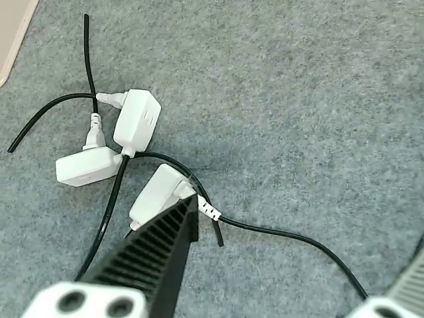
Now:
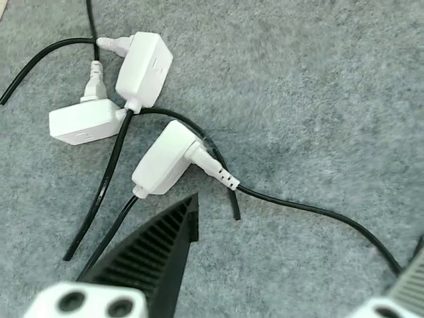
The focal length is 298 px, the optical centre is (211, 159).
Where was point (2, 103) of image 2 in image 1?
[11, 151]
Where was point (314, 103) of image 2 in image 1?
[280, 143]
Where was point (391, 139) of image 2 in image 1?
[343, 171]
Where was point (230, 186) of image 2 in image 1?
[213, 217]
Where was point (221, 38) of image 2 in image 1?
[202, 90]
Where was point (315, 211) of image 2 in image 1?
[285, 235]
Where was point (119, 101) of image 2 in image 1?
[116, 146]
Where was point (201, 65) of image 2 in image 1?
[185, 114]
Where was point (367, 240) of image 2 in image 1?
[329, 257]
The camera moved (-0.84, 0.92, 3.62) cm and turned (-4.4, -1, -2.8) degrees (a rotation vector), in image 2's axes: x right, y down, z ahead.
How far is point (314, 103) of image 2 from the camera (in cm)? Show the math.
In image 1: (280, 143)
Lens distortion: small
Without the rotation = (280, 143) rotated by (4.4, 1, 2.8) degrees = (287, 123)
Shift in x = 287 - 314 = -27 px
Pixels from centre = 287 - 211 = 76 px
Depth = (focal length * move right - pixels from centre * move ahead) / shift = (298 * (-0.84) - 76 * 3.62) / (-27) = (-250.32 - 275.12) / (-27) = -525.44 / (-27) = 19.5 cm
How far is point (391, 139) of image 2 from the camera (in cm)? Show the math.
In image 1: (343, 171)
Lens distortion: small
Without the rotation = (343, 171) rotated by (4.4, 1, 2.8) degrees = (349, 155)
Shift in x = 349 - 391 = -42 px
Pixels from centre = 349 - 211 = 138 px
Depth = (focal length * move right - pixels from centre * move ahead) / shift = (298 * (-0.84) - 138 * 3.62) / (-42) = (-250.32 - 499.56) / (-42) = -749.88 / (-42) = 17.9 cm
